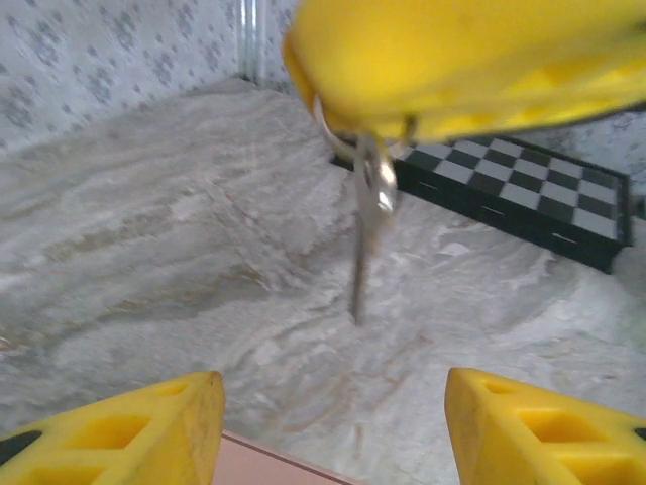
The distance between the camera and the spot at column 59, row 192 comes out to 0.418 metres.
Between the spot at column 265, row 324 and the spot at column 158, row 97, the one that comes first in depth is the spot at column 265, row 324.
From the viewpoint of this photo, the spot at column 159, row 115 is 0.596 metres away.
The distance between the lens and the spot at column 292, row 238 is 0.413 metres.
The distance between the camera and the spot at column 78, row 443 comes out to 0.063 metres.
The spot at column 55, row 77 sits 0.511 metres from the camera.
